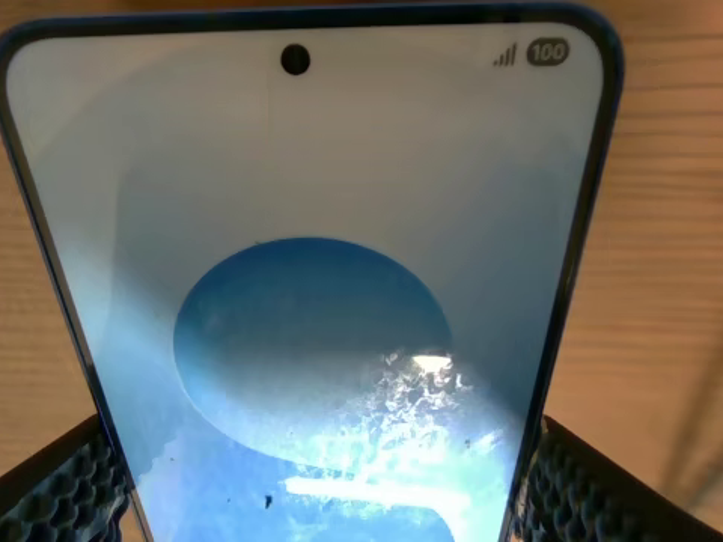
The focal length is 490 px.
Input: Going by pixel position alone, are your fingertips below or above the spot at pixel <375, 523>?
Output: Above.
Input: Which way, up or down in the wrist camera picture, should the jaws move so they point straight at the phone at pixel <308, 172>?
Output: Up.
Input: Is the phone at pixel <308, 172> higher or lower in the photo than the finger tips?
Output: Higher.
